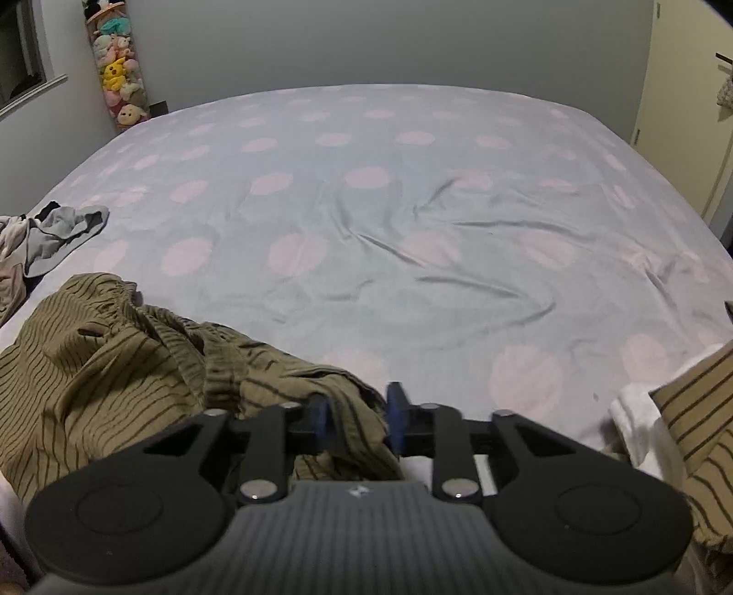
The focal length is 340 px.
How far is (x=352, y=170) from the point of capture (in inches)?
19.29

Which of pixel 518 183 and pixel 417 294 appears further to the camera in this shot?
pixel 518 183

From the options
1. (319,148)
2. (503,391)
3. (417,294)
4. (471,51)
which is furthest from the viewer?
(471,51)

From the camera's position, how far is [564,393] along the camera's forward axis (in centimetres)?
23.8

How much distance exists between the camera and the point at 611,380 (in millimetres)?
240

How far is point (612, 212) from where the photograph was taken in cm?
40.4

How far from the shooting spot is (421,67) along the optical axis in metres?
1.320

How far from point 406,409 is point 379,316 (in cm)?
20.2

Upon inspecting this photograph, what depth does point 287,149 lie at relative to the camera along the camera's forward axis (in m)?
0.568

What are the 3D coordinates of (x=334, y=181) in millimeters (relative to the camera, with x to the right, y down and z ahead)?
(-41, -185, 468)

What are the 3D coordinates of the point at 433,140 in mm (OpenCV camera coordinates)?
(132, -313, 565)

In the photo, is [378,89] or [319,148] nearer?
[319,148]

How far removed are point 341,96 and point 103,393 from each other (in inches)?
35.58

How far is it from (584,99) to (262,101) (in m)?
1.554

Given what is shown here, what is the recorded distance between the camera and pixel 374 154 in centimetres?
52.9

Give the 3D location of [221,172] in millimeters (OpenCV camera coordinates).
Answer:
(-250, -240, 527)

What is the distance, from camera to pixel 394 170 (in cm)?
48.7

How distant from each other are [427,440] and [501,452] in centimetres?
2.0

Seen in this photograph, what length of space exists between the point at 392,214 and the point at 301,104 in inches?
23.56

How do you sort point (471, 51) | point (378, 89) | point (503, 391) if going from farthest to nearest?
point (471, 51), point (378, 89), point (503, 391)

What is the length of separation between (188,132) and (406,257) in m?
0.755

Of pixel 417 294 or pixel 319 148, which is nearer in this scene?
pixel 417 294

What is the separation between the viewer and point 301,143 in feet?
1.903
